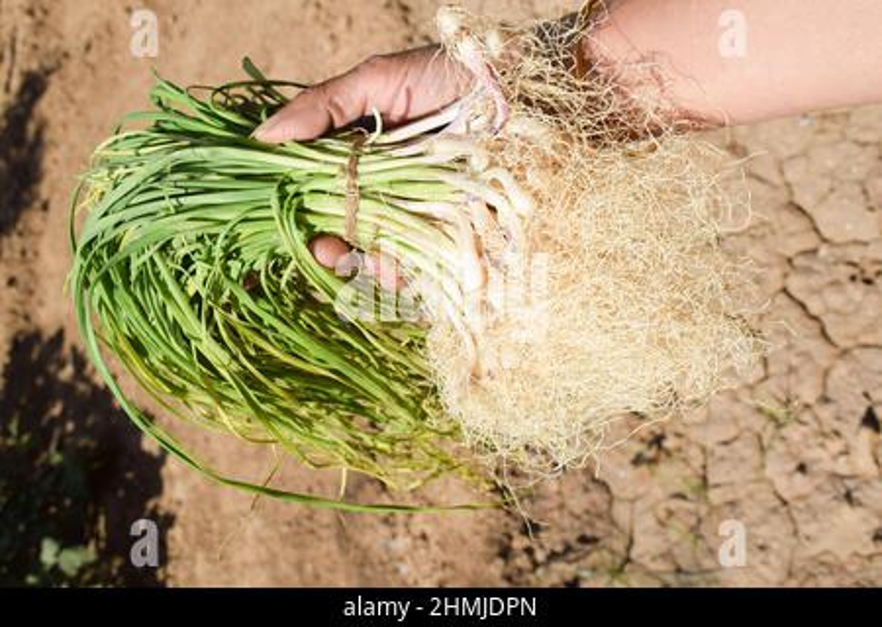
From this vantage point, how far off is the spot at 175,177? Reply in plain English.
The estimated depth of the spot at 175,177 from the camera is 0.718 metres.
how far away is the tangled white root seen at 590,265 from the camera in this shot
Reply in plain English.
From where the picture was taken, the tangled white root seen at 590,265 is about 0.663 metres away.
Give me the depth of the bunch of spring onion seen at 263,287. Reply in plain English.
The distance from the camera to the bunch of spring onion seen at 263,287 comes out to 0.743 metres.
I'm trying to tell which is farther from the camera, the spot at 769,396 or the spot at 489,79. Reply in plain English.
Looking at the spot at 769,396 and the spot at 489,79, the one further back is the spot at 769,396.
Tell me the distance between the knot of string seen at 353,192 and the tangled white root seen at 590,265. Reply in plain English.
The distance separating the knot of string seen at 353,192 and the tangled white root seen at 590,265 is roughly 0.129 metres.
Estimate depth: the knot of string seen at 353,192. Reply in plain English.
The range from the camera to the knot of string seen at 353,192 is 0.694 metres.
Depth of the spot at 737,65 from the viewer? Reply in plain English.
The estimated depth of the spot at 737,65 from the camera is 0.689 metres.
